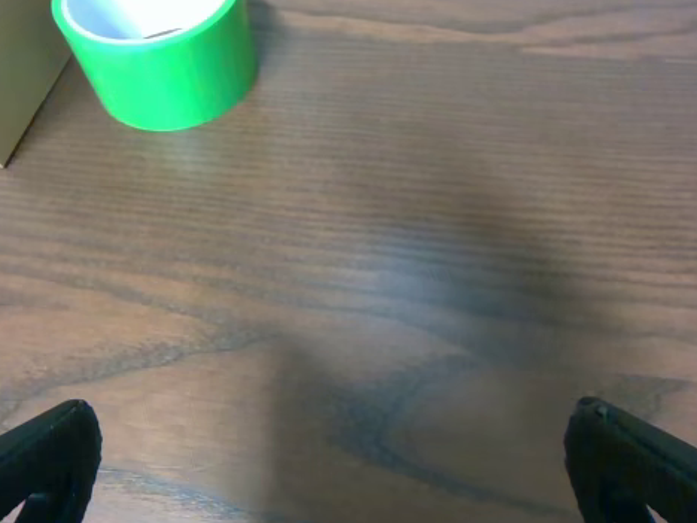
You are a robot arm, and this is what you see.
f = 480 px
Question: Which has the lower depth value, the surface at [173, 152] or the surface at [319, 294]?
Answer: surface at [319, 294]

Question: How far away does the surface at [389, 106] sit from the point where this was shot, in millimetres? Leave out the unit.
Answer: 251

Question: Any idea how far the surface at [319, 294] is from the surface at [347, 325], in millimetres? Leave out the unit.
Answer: 18

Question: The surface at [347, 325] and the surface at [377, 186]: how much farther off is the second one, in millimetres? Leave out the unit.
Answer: 32

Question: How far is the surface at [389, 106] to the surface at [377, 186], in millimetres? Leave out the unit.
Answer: 52

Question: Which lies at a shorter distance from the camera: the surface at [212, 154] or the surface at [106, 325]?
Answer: surface at [106, 325]

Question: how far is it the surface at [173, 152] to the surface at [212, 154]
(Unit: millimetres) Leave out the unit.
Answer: 19

